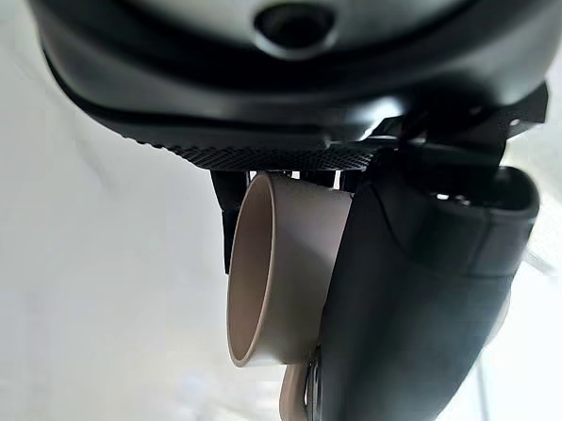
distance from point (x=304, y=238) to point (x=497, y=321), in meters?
0.059 m
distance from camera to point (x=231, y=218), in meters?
0.156 m
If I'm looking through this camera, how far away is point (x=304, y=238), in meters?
0.098 m
